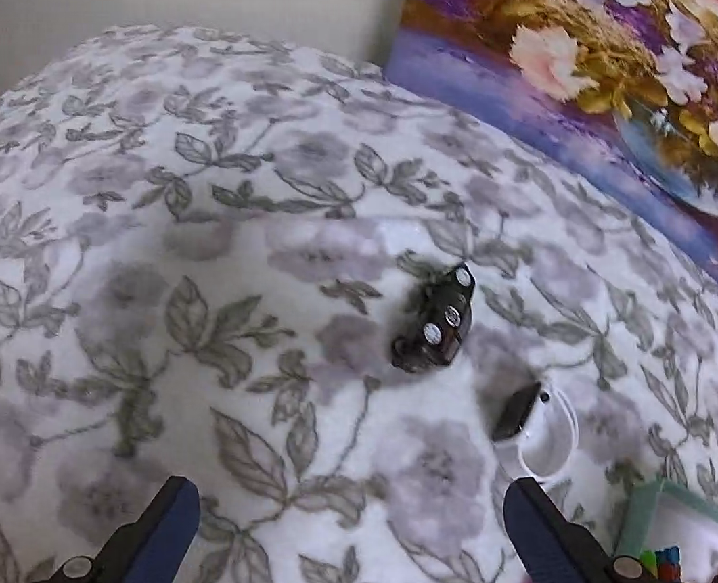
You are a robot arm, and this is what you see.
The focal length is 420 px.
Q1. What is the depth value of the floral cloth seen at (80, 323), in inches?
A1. 8.6 in.

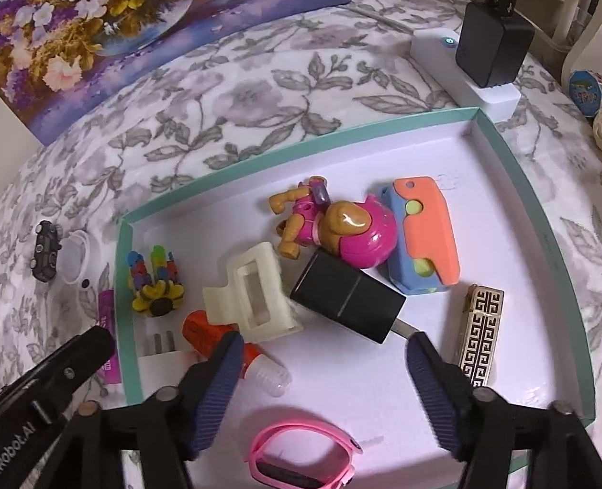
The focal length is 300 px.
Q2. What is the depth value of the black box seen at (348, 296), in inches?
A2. 5.3 in.

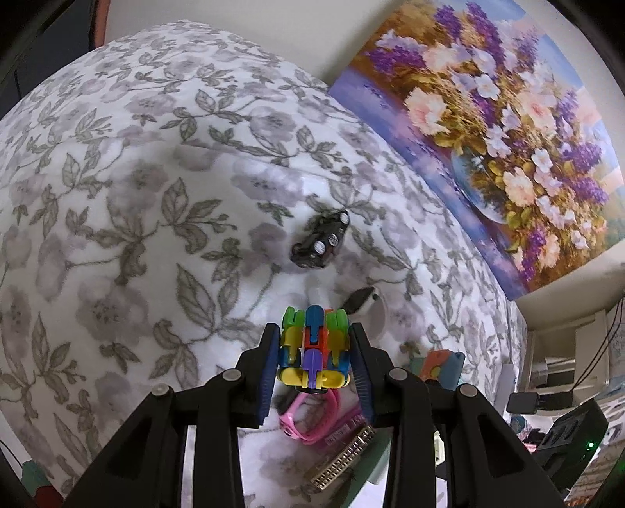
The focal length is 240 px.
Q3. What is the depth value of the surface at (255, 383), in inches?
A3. 3.0 in.

